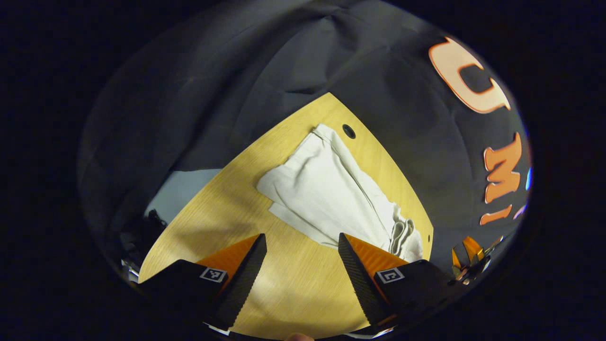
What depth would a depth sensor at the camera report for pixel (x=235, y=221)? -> About 192 millimeters
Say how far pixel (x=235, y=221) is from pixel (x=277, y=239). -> About 72 millimeters
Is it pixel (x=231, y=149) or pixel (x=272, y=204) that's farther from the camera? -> Pixel (x=231, y=149)
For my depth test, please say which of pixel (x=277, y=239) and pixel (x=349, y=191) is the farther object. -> Pixel (x=349, y=191)
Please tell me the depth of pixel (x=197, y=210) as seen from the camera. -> About 166 millimeters
